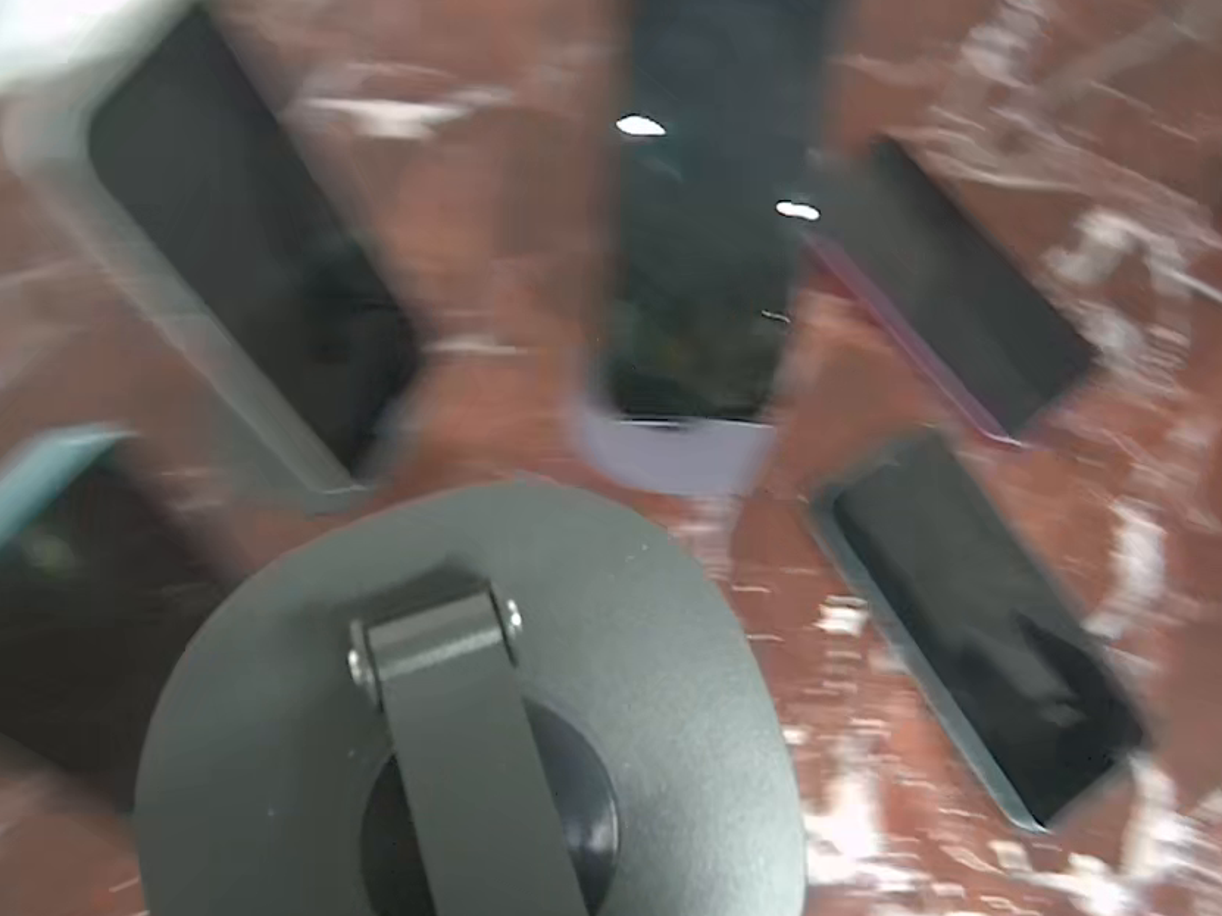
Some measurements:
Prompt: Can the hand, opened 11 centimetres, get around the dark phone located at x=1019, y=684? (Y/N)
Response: Y

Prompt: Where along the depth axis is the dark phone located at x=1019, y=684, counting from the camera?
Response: 38.4 centimetres

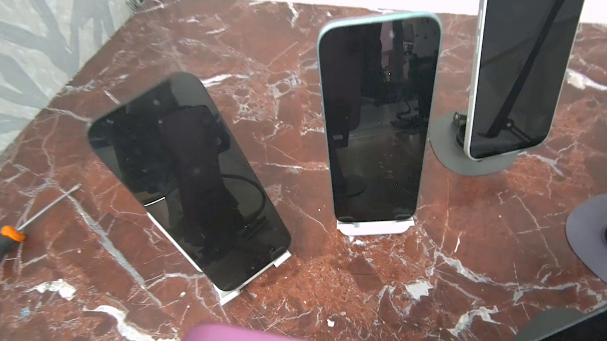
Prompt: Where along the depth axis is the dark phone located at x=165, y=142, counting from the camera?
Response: 17.9 centimetres

